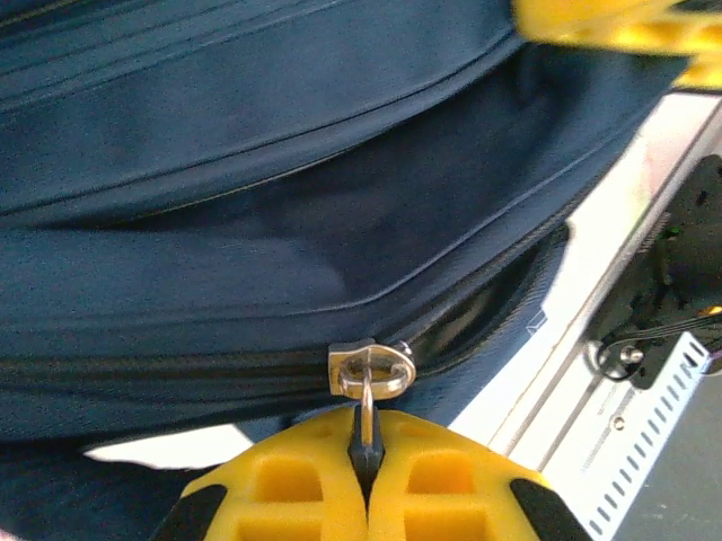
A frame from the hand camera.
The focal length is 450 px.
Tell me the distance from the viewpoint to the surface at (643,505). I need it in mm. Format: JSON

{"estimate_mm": 329}

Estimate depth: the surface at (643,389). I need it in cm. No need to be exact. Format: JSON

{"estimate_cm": 33}

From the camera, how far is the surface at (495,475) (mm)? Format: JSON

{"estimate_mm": 65}

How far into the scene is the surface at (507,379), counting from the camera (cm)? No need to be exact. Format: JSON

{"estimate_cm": 28}

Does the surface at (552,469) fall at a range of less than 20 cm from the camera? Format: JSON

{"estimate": false}

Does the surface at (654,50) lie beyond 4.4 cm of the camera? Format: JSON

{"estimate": true}

